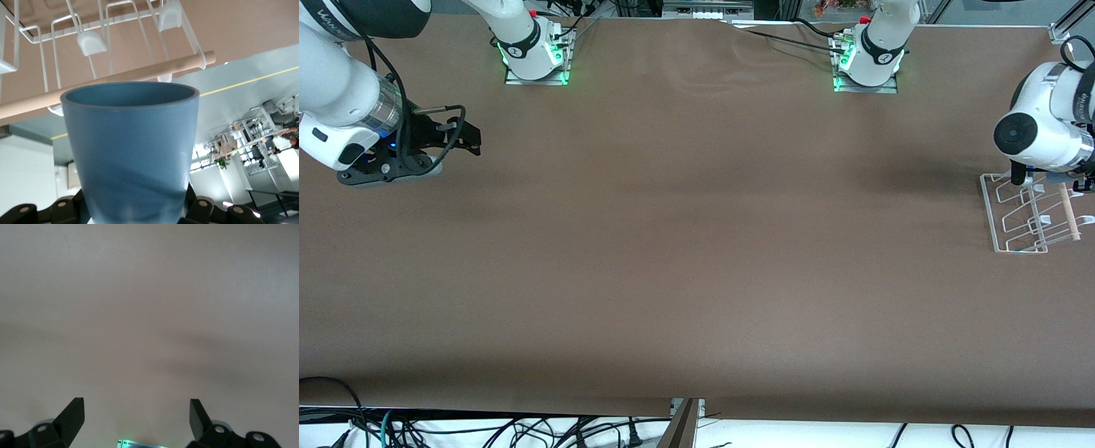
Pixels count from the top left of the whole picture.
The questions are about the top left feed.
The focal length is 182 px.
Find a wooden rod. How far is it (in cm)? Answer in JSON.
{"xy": [107, 78], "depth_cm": 18.1}
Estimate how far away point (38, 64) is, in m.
0.353
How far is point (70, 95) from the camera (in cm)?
11.2
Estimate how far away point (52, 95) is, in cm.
17.7
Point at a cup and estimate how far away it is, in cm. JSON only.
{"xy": [131, 154], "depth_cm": 9.2}
